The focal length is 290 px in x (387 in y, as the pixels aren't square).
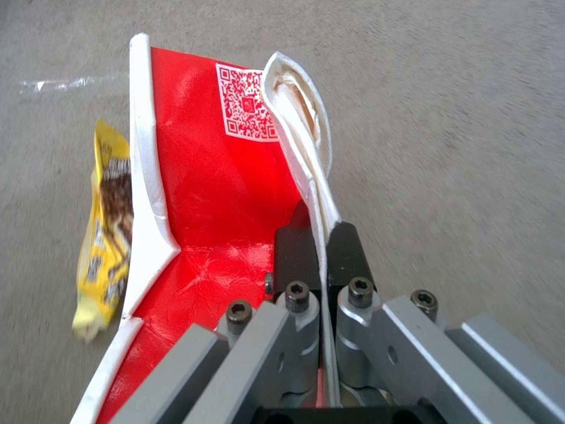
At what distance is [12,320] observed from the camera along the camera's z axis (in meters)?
0.343

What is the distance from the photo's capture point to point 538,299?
0.868ft

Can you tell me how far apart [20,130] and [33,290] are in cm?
24.7

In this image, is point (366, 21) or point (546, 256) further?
point (366, 21)

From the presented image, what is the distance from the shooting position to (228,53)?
1.524 feet

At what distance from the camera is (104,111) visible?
46.0 centimetres

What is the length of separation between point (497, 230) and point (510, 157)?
75 mm

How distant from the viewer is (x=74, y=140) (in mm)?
447

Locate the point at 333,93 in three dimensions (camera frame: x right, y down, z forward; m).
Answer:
(0.069, -0.121, 0.398)

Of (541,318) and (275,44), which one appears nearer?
(541,318)

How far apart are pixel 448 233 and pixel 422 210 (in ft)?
0.101

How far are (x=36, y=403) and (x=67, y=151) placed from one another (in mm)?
268

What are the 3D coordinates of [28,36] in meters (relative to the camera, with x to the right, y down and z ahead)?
(-0.503, -0.261, 0.578)

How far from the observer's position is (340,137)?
36.9 cm

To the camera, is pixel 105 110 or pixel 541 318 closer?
pixel 541 318

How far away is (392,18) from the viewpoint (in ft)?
1.428

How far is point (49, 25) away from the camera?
580mm

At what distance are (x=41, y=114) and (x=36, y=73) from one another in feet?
0.307

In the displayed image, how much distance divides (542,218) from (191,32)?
52.5 centimetres

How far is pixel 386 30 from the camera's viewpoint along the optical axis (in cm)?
42.8

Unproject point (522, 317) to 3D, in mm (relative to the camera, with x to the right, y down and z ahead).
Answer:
(218, 72, 261)
